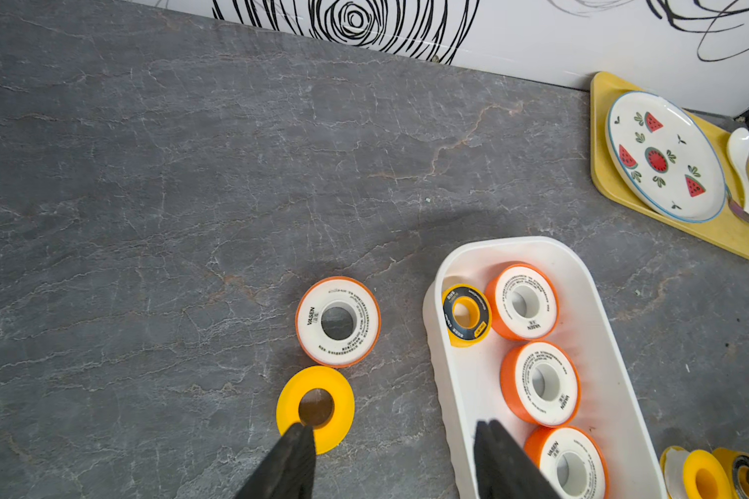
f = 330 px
Input: Which direction, as seen by the camera, would carry the orange-and-white spool @ (520,292) away from the yellow spool @ (315,378) rather than toward it: right or left?
Output: right
Input: Looking at this photo, which side of the orange-and-white spool @ (520,292) holds the yellow spool @ (315,378), right or left?
Output: left
